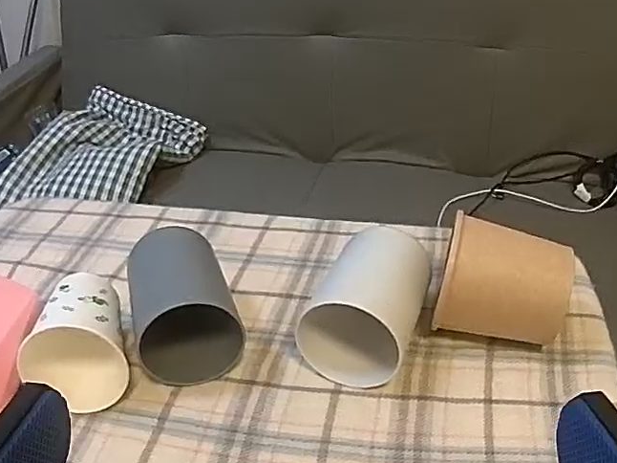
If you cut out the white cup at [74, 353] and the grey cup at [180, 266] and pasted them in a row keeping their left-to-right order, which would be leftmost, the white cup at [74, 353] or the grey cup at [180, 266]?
the white cup
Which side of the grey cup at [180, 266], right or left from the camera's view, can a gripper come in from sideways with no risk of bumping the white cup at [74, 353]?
right
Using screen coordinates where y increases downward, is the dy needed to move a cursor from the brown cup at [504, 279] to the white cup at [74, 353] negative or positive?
positive
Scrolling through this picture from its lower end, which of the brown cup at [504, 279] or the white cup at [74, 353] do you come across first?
the white cup
